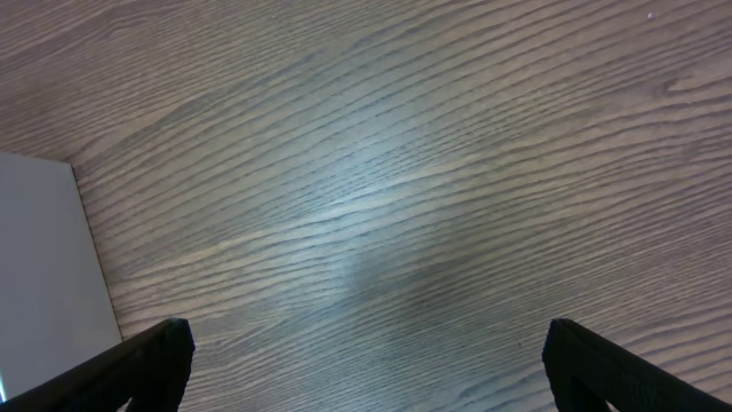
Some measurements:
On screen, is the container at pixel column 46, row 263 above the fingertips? yes
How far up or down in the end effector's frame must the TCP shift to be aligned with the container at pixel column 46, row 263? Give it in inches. down: 2.8 in
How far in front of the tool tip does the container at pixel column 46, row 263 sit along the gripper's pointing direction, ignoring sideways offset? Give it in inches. 5.6 in
